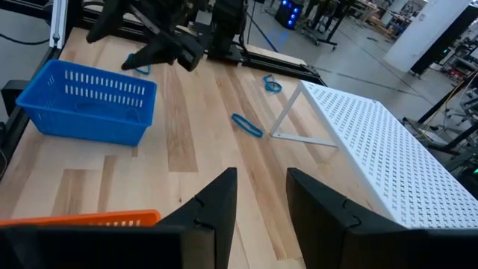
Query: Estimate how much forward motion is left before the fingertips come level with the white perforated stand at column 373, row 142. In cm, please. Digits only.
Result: 25.3
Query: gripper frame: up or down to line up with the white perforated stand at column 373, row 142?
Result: down
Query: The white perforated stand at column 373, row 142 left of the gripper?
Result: No.
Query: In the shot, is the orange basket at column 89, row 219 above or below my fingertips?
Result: Below.
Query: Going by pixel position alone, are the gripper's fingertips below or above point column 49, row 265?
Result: Above.
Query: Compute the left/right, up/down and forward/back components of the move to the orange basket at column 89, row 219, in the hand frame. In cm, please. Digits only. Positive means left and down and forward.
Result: (15.1, 9.6, 8.7)
